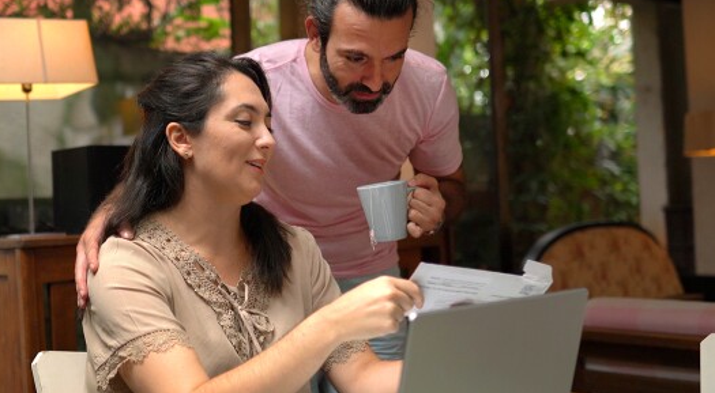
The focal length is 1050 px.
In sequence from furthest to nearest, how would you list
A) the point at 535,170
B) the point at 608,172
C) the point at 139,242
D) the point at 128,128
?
1. the point at 608,172
2. the point at 535,170
3. the point at 128,128
4. the point at 139,242

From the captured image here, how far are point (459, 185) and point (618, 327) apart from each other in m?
0.59

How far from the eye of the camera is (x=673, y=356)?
252 centimetres

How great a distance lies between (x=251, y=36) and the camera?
4204mm

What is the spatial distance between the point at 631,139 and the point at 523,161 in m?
2.38

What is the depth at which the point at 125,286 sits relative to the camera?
1523 millimetres

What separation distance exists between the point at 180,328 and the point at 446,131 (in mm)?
1058

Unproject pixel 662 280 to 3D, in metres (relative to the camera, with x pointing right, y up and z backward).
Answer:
(1.46, -0.40, -5.23)

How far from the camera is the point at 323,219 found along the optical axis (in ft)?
7.53

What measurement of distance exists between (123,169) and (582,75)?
23.9 feet

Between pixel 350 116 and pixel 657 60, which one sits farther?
pixel 657 60

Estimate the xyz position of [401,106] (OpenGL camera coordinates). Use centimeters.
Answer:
(9, 19, -228)

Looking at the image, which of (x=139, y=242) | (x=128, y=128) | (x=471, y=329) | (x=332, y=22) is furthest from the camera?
(x=128, y=128)

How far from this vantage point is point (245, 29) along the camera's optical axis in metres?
4.15

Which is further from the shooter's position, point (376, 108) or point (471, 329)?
point (376, 108)

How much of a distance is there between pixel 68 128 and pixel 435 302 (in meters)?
3.91

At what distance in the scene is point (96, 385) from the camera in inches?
61.6

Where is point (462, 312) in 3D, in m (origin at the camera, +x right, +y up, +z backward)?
(0.10, -0.12, -1.08)

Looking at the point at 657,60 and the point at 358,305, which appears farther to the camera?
the point at 657,60

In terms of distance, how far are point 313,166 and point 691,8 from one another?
5.45 meters

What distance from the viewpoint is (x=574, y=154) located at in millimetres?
7109

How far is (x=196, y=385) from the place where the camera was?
1399 mm

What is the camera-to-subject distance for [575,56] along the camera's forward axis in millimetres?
7082
